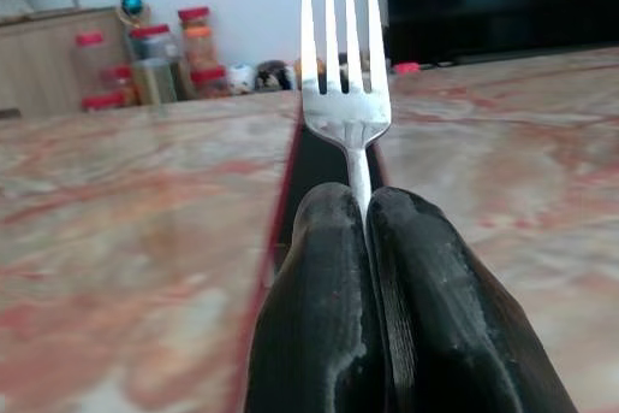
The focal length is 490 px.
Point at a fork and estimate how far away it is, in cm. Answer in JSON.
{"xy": [349, 118], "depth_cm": 12.5}
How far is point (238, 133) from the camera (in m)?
0.678
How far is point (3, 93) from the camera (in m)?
1.053
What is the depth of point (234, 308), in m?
0.308
